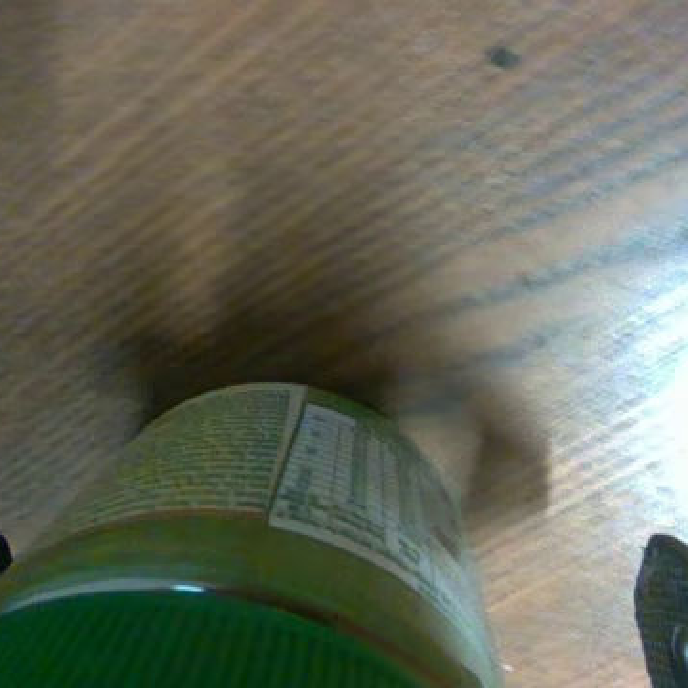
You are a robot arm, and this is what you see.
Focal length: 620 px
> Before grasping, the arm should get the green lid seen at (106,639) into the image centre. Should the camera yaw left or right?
Left
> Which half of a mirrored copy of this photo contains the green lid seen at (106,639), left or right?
Right
